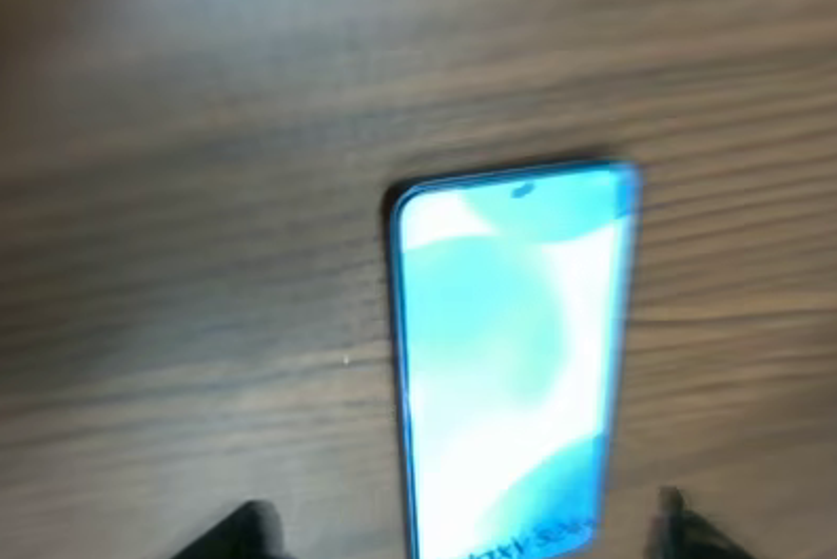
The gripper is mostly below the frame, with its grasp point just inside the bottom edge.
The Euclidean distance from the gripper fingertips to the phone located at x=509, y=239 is 11.7 centimetres.
